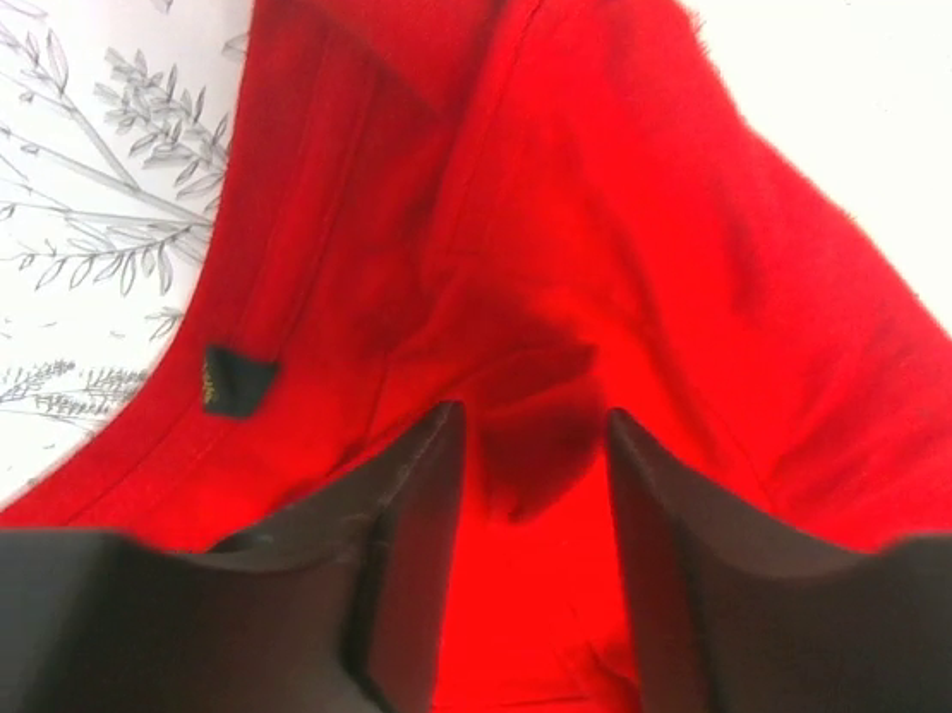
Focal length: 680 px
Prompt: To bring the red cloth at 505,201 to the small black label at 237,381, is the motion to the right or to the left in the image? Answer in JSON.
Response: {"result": "left"}

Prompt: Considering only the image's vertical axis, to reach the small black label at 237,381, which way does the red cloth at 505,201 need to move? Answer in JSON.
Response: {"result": "down"}

